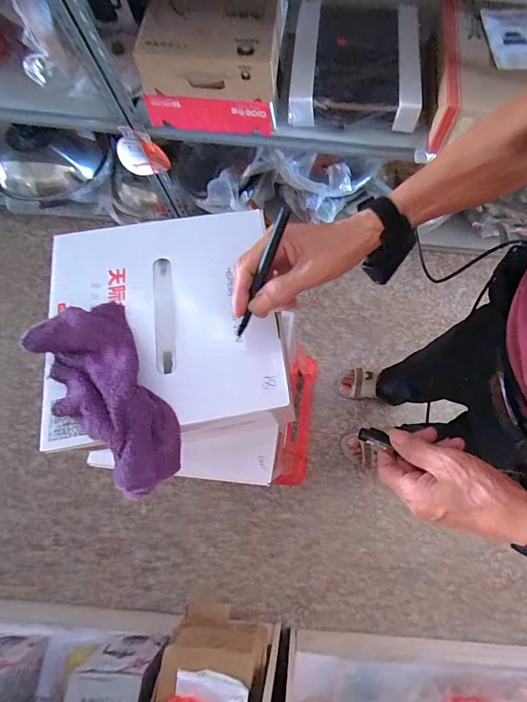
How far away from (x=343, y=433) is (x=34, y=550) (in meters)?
0.967

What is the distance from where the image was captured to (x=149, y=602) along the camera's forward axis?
1.226 m

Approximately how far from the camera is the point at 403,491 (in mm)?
347

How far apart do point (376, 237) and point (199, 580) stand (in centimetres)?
119.1

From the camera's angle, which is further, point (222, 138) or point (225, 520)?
point (225, 520)

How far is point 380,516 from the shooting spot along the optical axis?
4.049 feet

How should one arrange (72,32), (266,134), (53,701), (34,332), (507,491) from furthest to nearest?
(53,701), (266,134), (72,32), (34,332), (507,491)

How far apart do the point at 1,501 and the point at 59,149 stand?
44.99 inches

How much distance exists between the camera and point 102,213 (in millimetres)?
1457

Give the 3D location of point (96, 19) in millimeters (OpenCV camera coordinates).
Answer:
(-422, -881, 970)

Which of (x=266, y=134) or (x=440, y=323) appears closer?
(x=266, y=134)

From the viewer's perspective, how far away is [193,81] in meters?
0.835

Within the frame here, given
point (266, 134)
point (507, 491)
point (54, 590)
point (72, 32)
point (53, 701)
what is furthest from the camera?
point (54, 590)

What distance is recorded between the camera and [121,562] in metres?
1.281

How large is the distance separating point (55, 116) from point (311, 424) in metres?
1.146

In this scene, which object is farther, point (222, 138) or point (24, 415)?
point (24, 415)

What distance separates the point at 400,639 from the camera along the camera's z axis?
1.119 meters

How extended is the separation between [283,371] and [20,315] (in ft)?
4.569

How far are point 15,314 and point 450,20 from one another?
1640mm

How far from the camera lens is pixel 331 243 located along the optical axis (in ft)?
1.113

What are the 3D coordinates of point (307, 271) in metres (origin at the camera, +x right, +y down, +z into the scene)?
(0.046, -0.077, 0.336)

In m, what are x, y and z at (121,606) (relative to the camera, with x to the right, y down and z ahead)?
(-0.362, 0.684, 1.239)

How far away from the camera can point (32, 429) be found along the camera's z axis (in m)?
1.396
